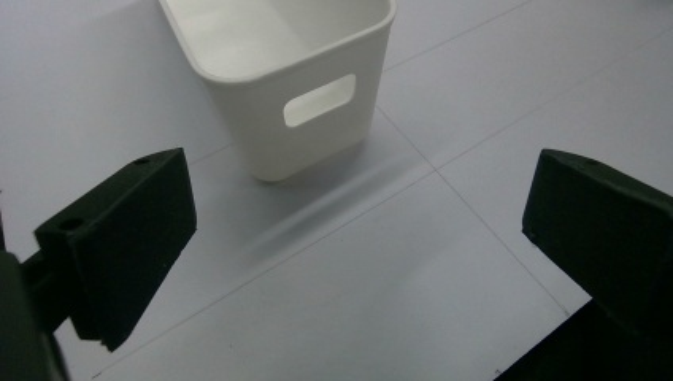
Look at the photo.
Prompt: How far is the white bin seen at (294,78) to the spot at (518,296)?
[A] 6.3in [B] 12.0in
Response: [A] 6.3in

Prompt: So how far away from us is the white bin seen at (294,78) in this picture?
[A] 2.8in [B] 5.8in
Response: [B] 5.8in

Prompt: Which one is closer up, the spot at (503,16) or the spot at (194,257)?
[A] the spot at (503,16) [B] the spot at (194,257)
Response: [B] the spot at (194,257)

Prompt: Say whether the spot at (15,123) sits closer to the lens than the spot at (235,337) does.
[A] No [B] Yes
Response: [A] No

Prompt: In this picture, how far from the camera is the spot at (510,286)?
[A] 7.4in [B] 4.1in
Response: [A] 7.4in

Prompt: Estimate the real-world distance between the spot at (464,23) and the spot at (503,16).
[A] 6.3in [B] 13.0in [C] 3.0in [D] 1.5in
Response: [D] 1.5in

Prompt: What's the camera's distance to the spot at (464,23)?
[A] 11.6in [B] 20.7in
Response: [A] 11.6in

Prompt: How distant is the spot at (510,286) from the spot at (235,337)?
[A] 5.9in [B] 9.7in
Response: [A] 5.9in

